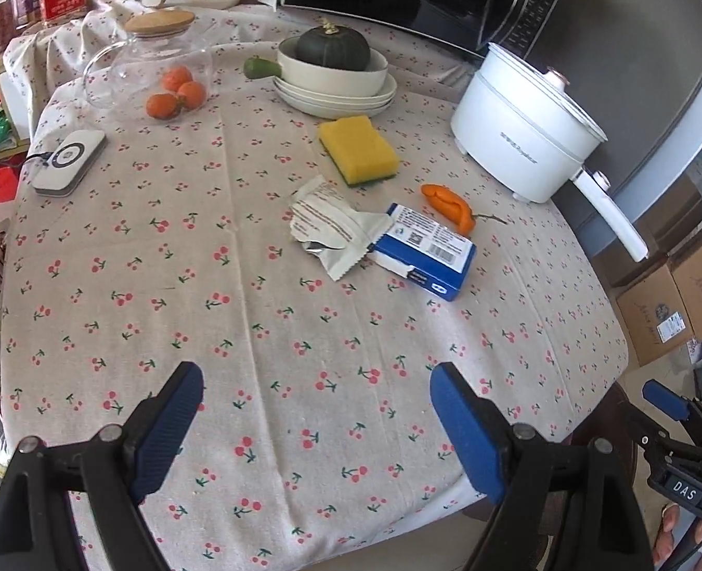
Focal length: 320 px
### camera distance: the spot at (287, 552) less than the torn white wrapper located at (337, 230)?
Yep

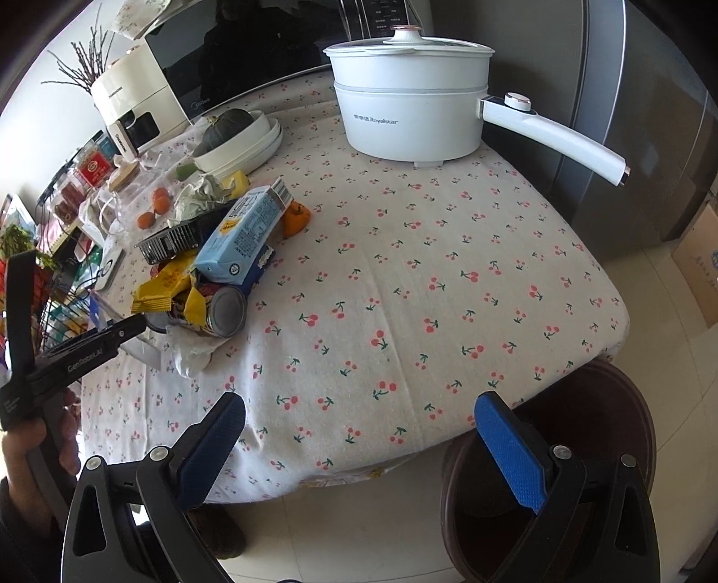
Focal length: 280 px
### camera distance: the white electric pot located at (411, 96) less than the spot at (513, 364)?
Nope

